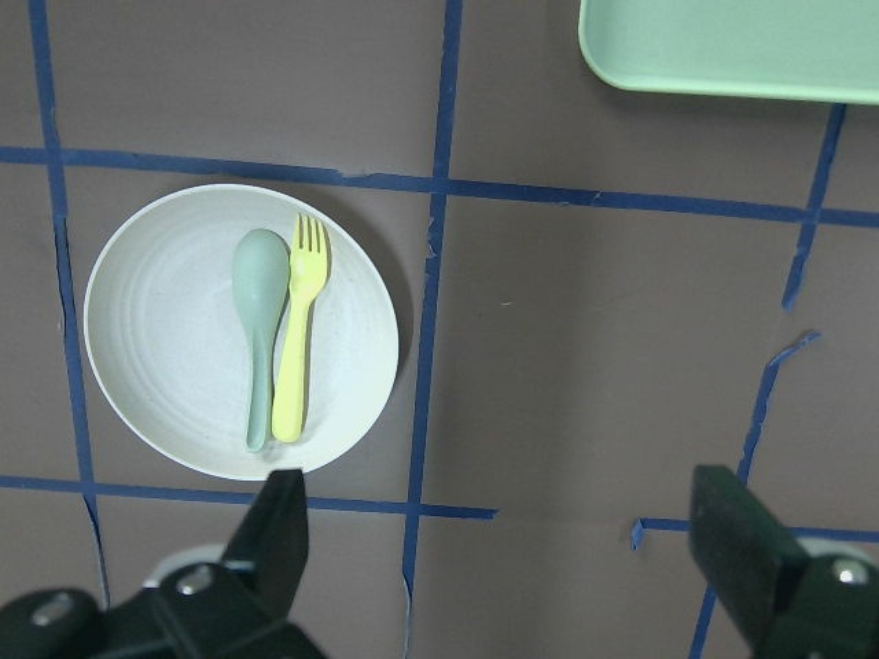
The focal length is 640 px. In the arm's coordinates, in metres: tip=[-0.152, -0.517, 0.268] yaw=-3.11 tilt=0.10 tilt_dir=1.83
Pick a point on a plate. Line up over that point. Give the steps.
Plate: at (166, 346)
Going straight down, the gripper lands at: (467, 262)
Gap right in the picture ≈ -0.203 m
Gap up in the picture ≈ -0.052 m
Picture right, in the arm's axes = (cos(yaw), sin(yaw)) = (cos(-3.11), sin(-3.11)) = (-1.000, -0.032)
Picture up, in the arm's axes = (-sin(yaw), cos(yaw)) = (0.032, -1.000)
Move = gap right × picture right + gap up × picture up = -0.203 × (-1.000, -0.032) + (-0.052) × (0.032, -1.000) = (0.201, 0.058) m
New position = tip + move = (-0.152, -0.517) + (0.201, 0.058) = (0.049, -0.459) m
Distance to move = √(0.201² + 0.058²) = 0.209 m
Lined up to begin with (within 0.02 m)? 0.209 ≥ 0.02, so no
